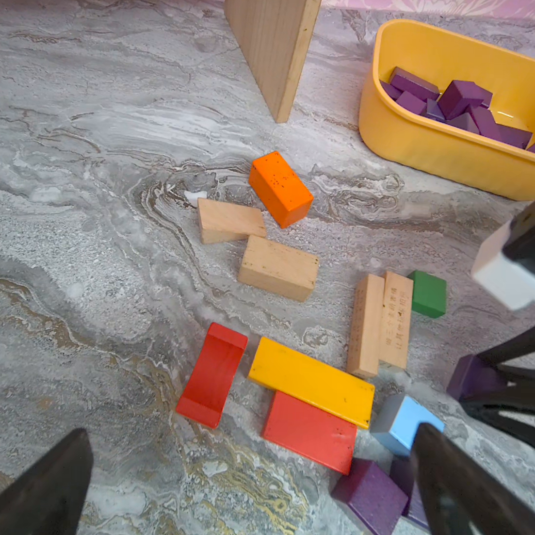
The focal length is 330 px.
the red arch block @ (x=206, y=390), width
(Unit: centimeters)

2.8

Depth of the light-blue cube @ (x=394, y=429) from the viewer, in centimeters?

21.5

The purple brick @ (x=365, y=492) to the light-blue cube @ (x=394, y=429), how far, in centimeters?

4.1

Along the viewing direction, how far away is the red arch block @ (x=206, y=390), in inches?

8.8

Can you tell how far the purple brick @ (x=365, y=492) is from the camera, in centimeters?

19.7

